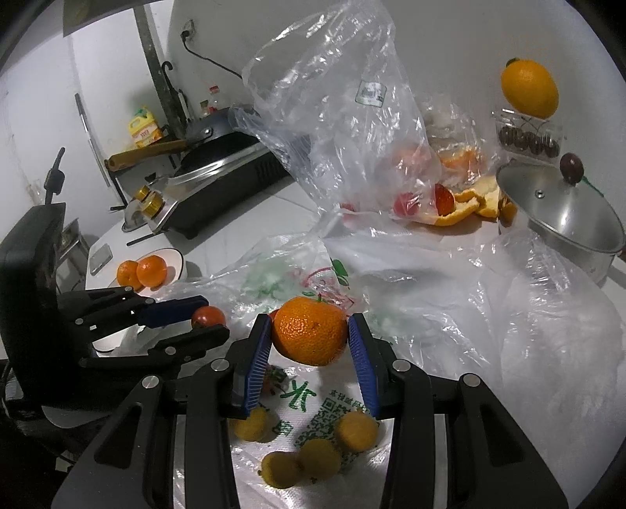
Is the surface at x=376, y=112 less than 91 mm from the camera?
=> No
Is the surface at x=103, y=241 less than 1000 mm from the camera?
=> Yes
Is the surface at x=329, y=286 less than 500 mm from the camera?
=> Yes
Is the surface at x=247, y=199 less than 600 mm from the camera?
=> Yes
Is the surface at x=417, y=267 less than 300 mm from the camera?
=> Yes
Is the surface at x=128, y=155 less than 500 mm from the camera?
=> Yes
